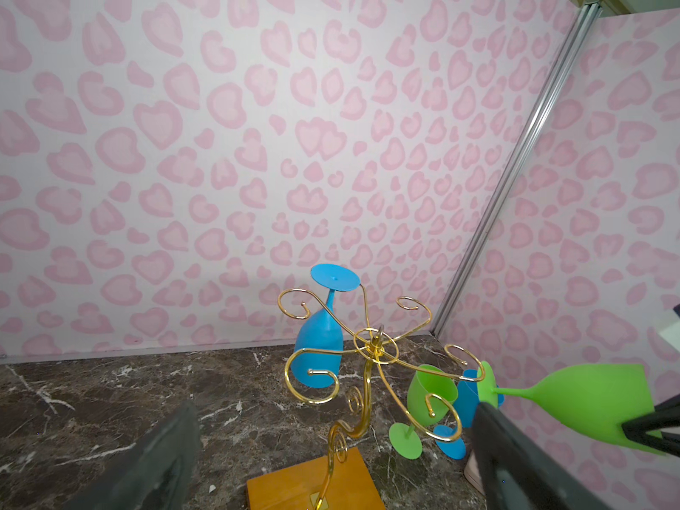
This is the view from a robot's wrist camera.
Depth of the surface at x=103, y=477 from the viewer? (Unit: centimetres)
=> Around 6.3 cm.
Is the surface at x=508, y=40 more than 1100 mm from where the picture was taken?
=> no
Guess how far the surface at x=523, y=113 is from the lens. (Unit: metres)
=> Maybe 0.816 m.
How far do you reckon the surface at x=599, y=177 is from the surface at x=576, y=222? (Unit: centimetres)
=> ~10.7 cm
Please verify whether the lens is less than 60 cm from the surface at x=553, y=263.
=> no
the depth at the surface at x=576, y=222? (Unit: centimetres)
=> Estimated at 74.5 cm.
